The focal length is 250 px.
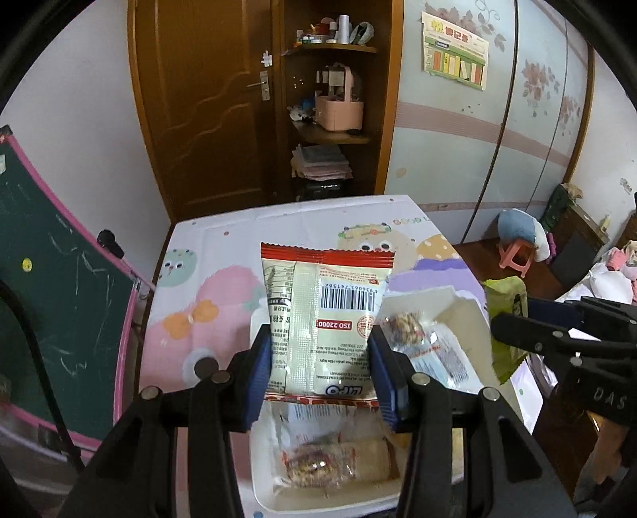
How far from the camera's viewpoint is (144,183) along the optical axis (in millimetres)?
1143

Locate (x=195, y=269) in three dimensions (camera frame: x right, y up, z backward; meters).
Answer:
(-0.248, 0.002, -0.458)

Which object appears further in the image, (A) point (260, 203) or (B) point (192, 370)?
(A) point (260, 203)

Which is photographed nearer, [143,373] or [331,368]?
[331,368]

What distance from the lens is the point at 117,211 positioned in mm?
868

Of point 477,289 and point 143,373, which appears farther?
point 477,289

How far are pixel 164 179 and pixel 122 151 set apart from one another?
483 millimetres

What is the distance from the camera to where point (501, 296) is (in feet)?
0.389

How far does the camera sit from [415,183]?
108.6 cm

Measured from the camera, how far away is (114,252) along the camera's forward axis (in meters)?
0.517

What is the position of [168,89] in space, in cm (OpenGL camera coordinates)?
(-85.9, 104.9, -92.6)

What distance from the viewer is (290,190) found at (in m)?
1.632

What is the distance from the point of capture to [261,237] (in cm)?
52.0

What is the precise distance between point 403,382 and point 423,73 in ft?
3.591

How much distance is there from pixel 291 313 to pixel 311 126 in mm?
1188

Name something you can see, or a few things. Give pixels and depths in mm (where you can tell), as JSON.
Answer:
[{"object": "barcode", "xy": [348, 298], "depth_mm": 113}, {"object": "white tray", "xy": [263, 478]}, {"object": "green chalkboard", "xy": [48, 287]}, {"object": "green packet", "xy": [504, 295], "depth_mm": 117}]

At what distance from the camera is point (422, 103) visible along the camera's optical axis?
2.542 feet

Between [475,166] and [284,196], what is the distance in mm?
1263
